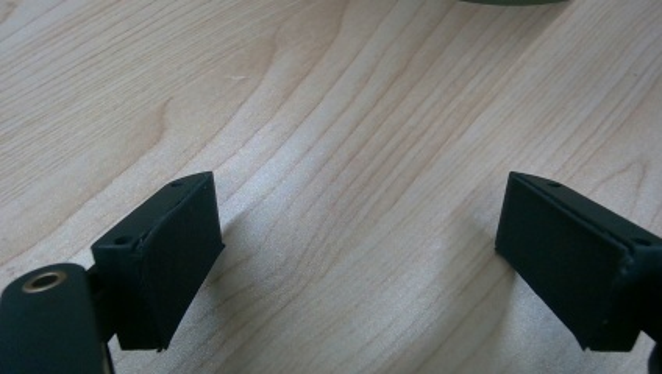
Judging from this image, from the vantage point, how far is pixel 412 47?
0.135 metres

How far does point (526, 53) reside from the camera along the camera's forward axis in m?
0.133

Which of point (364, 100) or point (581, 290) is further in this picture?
point (364, 100)

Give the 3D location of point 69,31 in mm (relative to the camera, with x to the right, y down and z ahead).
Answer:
(-108, -65, 140)

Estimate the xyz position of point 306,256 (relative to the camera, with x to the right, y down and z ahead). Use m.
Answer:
(-0.007, 0.021, 0.099)

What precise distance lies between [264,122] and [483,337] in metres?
0.094

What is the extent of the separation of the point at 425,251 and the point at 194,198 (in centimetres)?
6.5

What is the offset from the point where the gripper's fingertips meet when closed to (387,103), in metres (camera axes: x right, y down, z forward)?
(0.011, -0.037, 0.010)

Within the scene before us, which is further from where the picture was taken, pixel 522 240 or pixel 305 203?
pixel 305 203

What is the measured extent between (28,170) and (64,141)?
1.4cm

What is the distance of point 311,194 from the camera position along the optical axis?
4.23 inches

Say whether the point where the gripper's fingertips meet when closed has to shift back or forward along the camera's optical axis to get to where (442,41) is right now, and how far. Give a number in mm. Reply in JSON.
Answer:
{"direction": "forward", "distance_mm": 24}

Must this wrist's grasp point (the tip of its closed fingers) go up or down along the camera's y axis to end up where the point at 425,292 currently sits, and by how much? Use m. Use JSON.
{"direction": "down", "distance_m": 0.023}

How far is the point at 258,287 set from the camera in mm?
95

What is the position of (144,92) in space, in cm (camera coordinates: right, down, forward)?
(-6.9, -3.5, 12.6)

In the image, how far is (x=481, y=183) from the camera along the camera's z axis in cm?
10.9

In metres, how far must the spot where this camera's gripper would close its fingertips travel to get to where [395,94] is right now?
0.045

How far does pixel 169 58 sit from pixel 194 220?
8.6 centimetres

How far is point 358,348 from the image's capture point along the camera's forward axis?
0.088 metres

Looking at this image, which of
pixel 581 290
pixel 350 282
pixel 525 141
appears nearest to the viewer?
pixel 581 290

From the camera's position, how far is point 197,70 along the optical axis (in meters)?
0.130

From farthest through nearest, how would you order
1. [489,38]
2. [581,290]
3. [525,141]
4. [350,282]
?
[489,38], [525,141], [350,282], [581,290]

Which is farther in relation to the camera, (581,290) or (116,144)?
(116,144)

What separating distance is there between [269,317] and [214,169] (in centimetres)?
5.1

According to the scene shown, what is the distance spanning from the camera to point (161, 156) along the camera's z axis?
0.374ft

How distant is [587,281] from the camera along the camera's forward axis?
0.065 meters

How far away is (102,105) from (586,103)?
177mm
